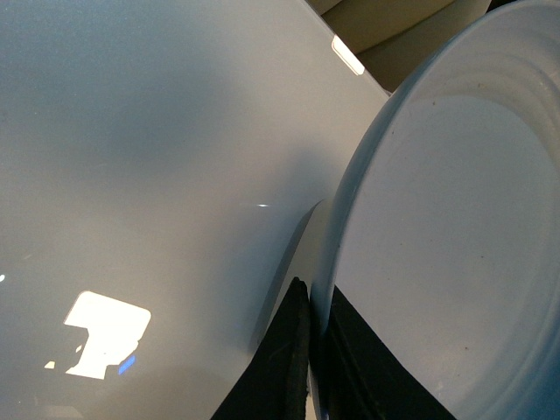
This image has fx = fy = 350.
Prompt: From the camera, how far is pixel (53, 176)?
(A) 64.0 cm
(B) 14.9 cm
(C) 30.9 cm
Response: C

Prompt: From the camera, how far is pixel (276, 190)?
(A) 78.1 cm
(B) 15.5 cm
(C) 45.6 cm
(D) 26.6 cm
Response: C

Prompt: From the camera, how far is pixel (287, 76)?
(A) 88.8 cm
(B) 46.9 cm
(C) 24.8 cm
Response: B

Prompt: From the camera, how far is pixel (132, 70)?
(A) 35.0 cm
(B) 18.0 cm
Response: A

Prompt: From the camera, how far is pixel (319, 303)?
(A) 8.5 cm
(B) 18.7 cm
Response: A

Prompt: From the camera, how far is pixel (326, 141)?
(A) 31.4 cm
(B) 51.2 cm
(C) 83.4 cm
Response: B

